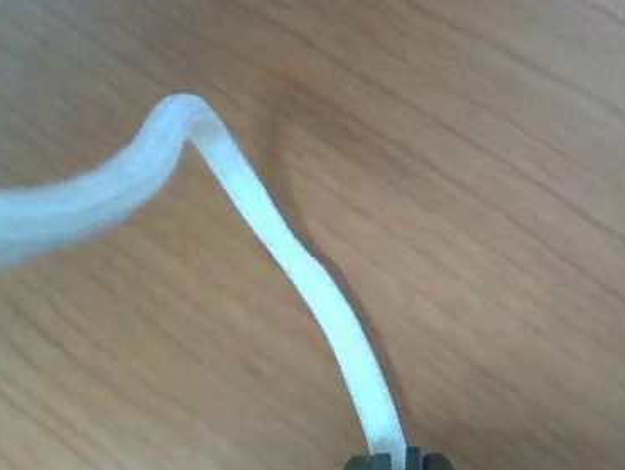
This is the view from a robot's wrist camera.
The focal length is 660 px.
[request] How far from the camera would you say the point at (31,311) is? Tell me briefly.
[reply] Close to 11.3 centimeters.
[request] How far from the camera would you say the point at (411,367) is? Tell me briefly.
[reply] Close to 10.2 centimeters.
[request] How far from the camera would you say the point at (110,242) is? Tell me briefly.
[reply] Close to 11.5 centimeters.
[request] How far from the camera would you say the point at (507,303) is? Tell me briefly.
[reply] Close to 10.3 centimeters.
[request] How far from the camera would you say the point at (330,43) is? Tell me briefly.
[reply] Close to 12.2 centimeters.
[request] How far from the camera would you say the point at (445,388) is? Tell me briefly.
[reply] Close to 10.1 centimeters.
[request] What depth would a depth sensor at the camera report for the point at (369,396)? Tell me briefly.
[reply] 10.0 centimeters or so.
